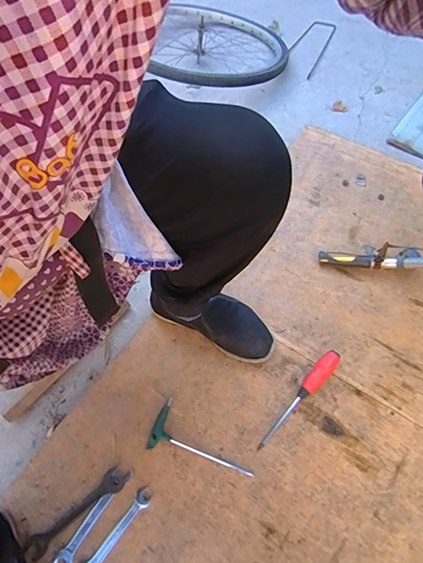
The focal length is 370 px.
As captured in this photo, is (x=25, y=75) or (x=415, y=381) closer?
(x=25, y=75)

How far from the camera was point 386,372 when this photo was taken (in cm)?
68.9

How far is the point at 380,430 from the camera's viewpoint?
2.089ft

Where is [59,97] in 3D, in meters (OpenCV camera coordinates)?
(-0.056, -0.067, 0.133)

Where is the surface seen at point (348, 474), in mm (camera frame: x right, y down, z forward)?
(227, 319, 604)

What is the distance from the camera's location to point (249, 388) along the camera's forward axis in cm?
67.6

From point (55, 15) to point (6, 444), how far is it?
2.376ft

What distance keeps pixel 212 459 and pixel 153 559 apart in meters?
0.162

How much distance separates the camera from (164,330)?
73.2 cm

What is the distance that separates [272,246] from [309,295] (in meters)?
0.145

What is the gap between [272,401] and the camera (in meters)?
0.663

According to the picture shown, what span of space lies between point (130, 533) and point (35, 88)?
0.632m

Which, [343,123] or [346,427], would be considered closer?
[346,427]

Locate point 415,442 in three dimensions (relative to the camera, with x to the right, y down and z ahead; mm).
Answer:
(349, 277, 627)

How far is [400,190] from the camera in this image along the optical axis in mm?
901

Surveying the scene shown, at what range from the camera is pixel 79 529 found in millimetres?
563

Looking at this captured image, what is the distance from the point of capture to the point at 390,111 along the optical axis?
1.078 m

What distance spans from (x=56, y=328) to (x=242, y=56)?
3.405ft

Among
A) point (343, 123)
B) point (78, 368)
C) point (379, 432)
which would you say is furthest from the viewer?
point (343, 123)

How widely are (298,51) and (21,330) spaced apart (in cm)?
130.8

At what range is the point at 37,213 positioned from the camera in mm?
169

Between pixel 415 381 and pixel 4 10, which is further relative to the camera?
pixel 415 381

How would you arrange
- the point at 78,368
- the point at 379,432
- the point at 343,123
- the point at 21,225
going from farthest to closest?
the point at 343,123, the point at 78,368, the point at 379,432, the point at 21,225
